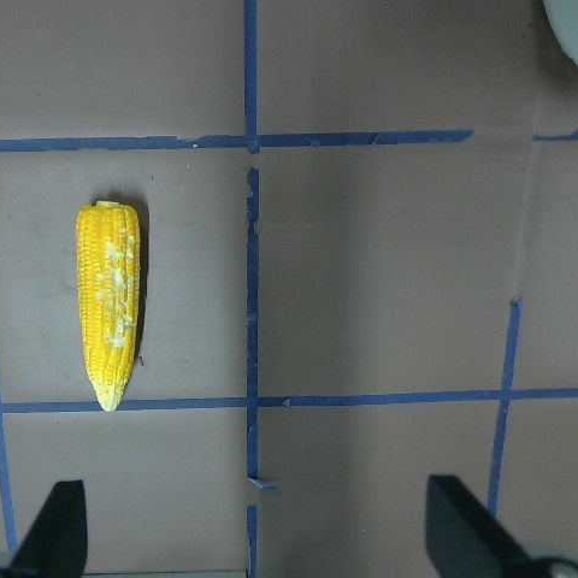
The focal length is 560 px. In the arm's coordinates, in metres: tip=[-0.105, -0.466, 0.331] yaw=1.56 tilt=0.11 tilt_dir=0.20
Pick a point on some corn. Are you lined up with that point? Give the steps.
Corn: at (106, 225)
Going straight down, the gripper lands at: (215, 273)
Error right in the picture ~ -0.085 m
Error up in the picture ~ 0.049 m
Picture right, in the arm's axes = (cos(yaw), sin(yaw)) = (cos(1.56), sin(1.56)) = (0.011, 1.000)
Picture up, in the arm's axes = (-sin(yaw), cos(yaw)) = (-1.000, 0.011)
Move = error right * picture right + error up * picture up = -0.085 * (0.011, 1.000) + 0.049 * (-1.000, 0.011) = (-0.050, -0.084) m
Goal = tip + move = (-0.105, -0.466) + (-0.050, -0.084) = (-0.155, -0.550) m
Distance to move = sqrt((-0.050)**2 + (-0.084)**2) = 0.098 m
Lined up (within 0.02 m)? 0.098 >= 0.02, so no
